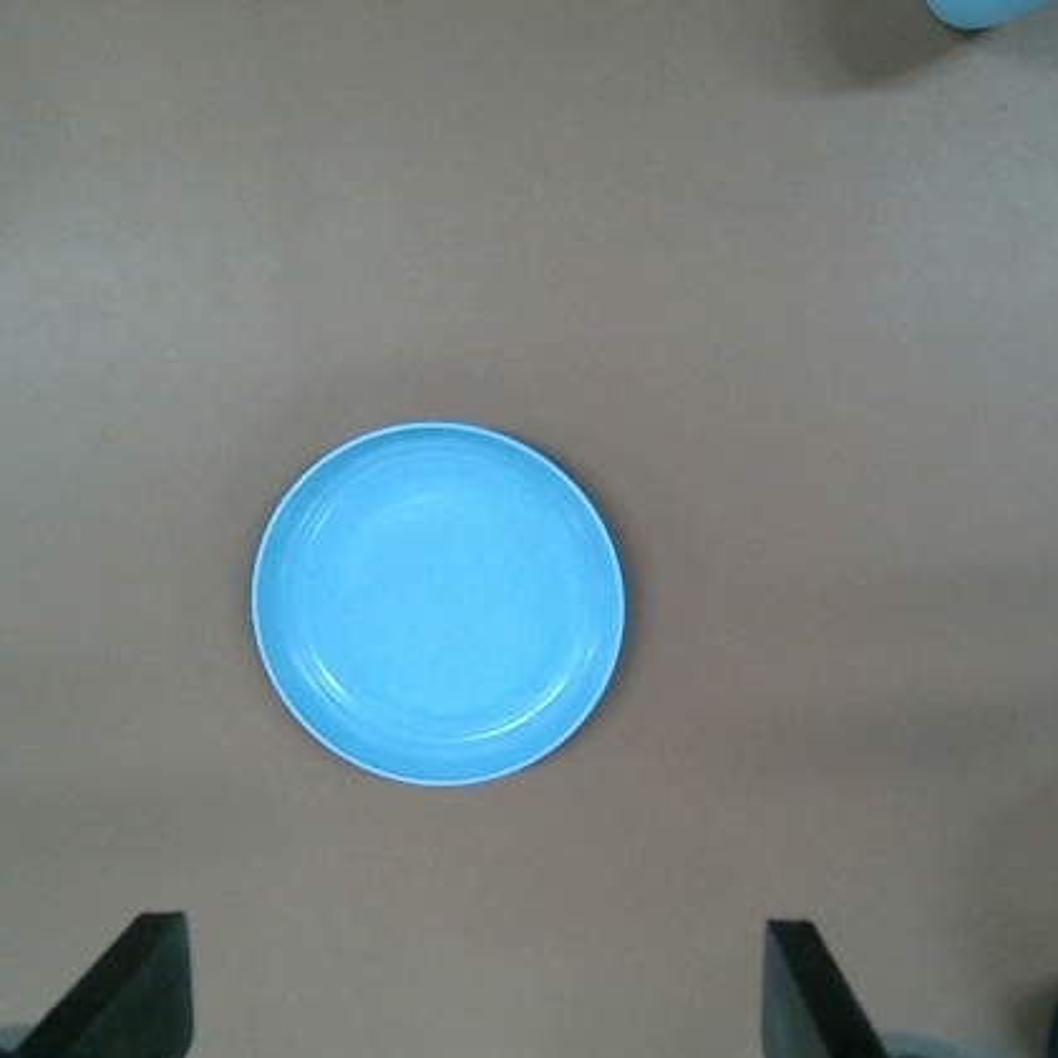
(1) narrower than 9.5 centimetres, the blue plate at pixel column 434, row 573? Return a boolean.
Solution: False
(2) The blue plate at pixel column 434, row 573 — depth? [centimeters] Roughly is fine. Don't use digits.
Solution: Fifty-four centimetres
